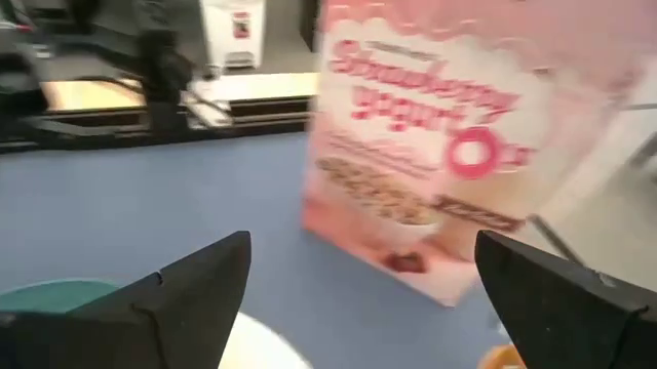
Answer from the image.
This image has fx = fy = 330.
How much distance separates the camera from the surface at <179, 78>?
409 mm.
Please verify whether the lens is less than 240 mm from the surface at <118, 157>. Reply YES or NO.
NO.
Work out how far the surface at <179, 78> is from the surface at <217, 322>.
401 mm.
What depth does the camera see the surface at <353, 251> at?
372 mm.
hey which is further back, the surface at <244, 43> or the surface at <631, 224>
The surface at <244, 43>.
